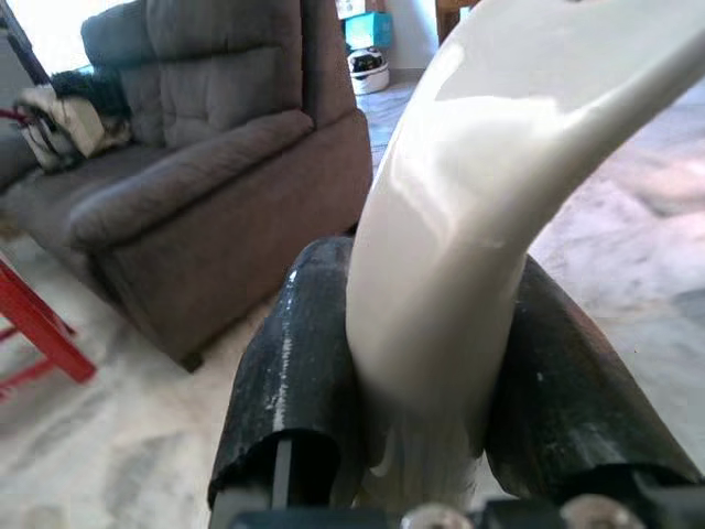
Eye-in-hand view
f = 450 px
[INFO] the surface at column 327, row 24 distance from viewpoint: 125.8 centimeters
[INFO] sensor-to-surface at column 31, row 319 distance: 120.4 centimeters
[INFO] greater camera distance (the surface at column 594, row 129, the surface at column 130, row 195): The surface at column 130, row 195
[INFO] line length the surface at column 594, row 129 to the surface at column 327, row 24: 135.6 centimeters
[INFO] the surface at column 473, row 400 to the surface at column 130, row 195 straight line: 104.8 centimeters
[INFO] the surface at column 473, row 400 distance from lens: 6.4 centimeters
[INFO] camera range to the surface at column 347, row 354: 6.4 centimeters
